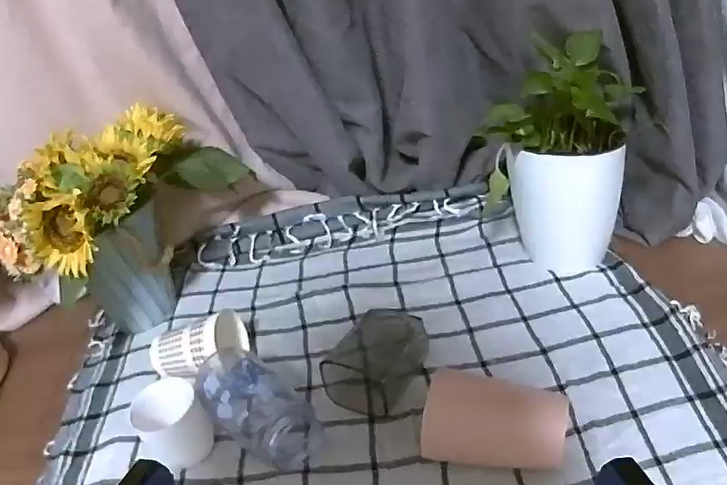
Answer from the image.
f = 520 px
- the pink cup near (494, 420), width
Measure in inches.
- 2.6 in
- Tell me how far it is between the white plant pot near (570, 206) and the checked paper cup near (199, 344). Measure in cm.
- 41.5 cm
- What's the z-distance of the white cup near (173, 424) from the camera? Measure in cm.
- 41.0 cm
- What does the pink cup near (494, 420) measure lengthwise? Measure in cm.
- 10.7 cm
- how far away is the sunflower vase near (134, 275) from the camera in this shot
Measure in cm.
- 59.3 cm
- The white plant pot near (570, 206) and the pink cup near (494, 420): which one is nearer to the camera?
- the pink cup
